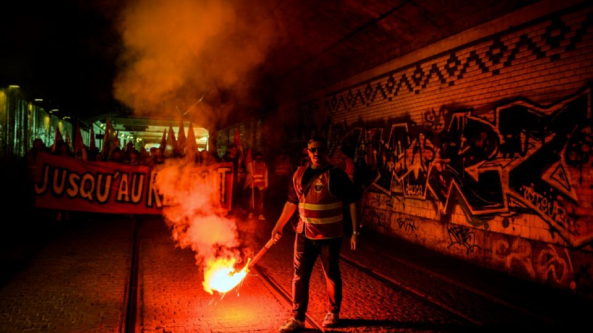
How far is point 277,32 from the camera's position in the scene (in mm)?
12148

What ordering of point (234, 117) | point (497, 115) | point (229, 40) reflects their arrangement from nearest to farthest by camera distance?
1. point (497, 115)
2. point (229, 40)
3. point (234, 117)

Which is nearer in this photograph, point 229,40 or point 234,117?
point 229,40

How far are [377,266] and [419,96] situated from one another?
14.3ft

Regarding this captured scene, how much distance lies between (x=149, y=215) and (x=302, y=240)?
356 inches

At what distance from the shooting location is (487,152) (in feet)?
23.1

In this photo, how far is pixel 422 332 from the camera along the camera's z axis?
13.4 feet

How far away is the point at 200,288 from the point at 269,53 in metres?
10.4

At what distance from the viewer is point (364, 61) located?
36.5 ft

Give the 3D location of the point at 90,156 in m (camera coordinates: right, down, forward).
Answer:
(-6.93, -0.34, 12.35)

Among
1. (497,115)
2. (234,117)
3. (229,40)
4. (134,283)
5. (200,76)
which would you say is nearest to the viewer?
(134,283)

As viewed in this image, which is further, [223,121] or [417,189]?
[223,121]

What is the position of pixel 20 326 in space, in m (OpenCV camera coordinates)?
(-2.94, 1.71, 3.91)

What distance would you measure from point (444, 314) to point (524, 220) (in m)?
2.79

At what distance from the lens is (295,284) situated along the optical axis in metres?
4.06

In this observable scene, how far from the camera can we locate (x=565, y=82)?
575 cm

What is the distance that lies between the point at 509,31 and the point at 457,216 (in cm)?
368

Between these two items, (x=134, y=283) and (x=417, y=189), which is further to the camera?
(x=417, y=189)

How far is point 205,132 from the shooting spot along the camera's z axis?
3984 centimetres

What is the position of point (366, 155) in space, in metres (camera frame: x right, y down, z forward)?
(2.05, -0.32, 10.74)

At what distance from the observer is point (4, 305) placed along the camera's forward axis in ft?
14.6

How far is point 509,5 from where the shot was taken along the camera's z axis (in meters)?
6.62

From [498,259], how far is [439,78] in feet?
13.3
